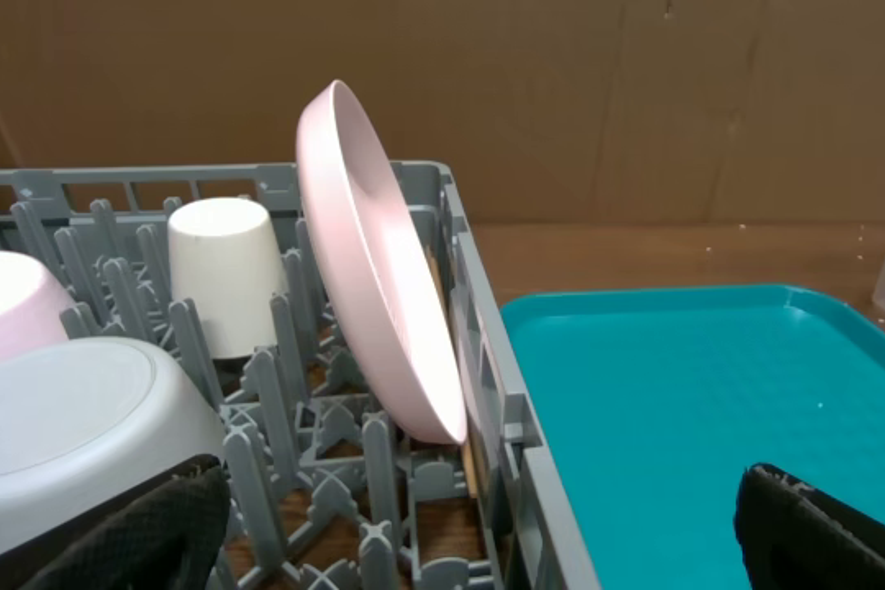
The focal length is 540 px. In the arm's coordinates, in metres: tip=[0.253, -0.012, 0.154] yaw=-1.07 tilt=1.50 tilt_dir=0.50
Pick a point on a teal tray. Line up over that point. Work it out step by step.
Teal tray: pixel (697, 382)
Where the gripper would land: below the picture
Offset right in the picture ≈ 0.157 m
Offset up in the picture ≈ 0.231 m
Picture right, in the arm's axes = (cos(yaw), sin(yaw)) = (cos(-1.07), sin(-1.07)) = (0.480, -0.877)
Picture up, in the arm's axes = (-sin(yaw), cos(yaw)) = (0.877, 0.480)
Move = offset right × picture right + offset up × picture up = 0.157 × (0.480, -0.877) + 0.231 × (0.877, 0.480) = (0.278, -0.027) m
Goal = tip + move = (0.253, -0.012) + (0.278, -0.027) = (0.531, -0.039) m
Distance to move = √(0.278² + (-0.027)²) = 0.279 m
Lined up before moving (within 0.02 m)? 0.279 ≥ 0.02, so no
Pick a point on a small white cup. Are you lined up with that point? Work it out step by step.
Small white cup: pixel (226, 264)
Where the gripper would land: below the picture
Offset right in the picture ≈ -0.148 m
Offset up in the picture ≈ 0.212 m
Picture right, in the arm's axes = (cos(yaw), sin(yaw)) = (cos(-1.07), sin(-1.07)) = (0.480, -0.877)
Picture up, in the arm's axes = (-sin(yaw), cos(yaw)) = (0.877, 0.480)
Move = offset right × picture right + offset up × picture up = -0.148 × (0.480, -0.877) + 0.212 × (0.877, 0.480) = (0.115, 0.232) m
Goal = tip + move = (0.253, -0.012) + (0.115, 0.232) = (0.368, 0.220) m
Distance to move = √(0.115² + 0.232²) = 0.259 m
Lined up (within 0.02 m)? 0.259 ≥ 0.02, so no
